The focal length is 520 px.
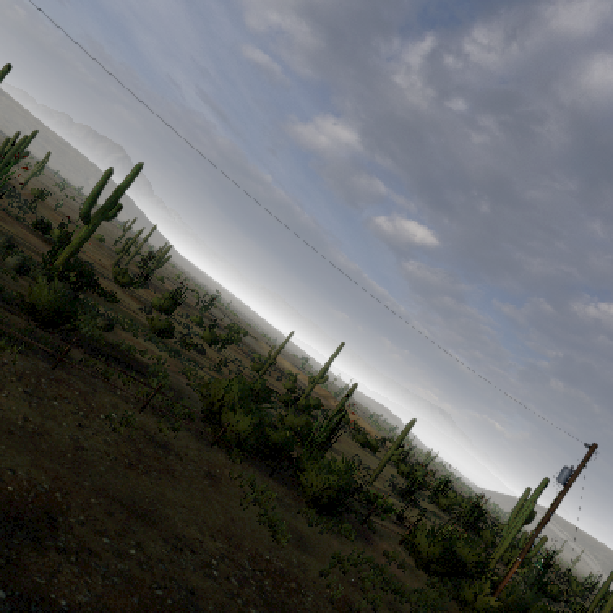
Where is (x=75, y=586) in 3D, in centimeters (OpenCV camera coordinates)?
(-280, 348, 667)

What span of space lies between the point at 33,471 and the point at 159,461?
4.52 meters

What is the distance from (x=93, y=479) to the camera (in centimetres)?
985

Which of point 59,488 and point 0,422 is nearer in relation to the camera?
point 59,488

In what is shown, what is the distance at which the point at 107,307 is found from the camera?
3658 centimetres

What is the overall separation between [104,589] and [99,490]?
2.74 m

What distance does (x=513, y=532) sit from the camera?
96.7ft

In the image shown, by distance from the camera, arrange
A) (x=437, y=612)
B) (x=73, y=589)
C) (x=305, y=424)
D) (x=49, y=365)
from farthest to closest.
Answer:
(x=305, y=424)
(x=437, y=612)
(x=49, y=365)
(x=73, y=589)

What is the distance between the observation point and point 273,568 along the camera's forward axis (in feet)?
37.4

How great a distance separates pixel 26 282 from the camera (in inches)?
1018

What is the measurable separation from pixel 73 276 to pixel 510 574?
24.9 m

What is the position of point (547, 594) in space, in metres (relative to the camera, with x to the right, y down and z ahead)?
(20.97, 25.19, 41.21)

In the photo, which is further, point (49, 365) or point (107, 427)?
point (49, 365)

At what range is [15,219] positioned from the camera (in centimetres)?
5064

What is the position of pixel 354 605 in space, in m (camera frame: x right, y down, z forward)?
(1.21, 7.47, 12.39)

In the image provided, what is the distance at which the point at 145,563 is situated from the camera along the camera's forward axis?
27.0 ft

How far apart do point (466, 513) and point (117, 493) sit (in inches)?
1929

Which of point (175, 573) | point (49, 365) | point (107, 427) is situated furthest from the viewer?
point (49, 365)

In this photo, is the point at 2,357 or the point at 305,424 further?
the point at 305,424

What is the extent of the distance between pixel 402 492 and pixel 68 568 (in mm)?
40718

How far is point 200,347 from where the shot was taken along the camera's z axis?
46.4 meters

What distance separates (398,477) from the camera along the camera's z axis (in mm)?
58930

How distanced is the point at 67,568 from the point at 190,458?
7584mm
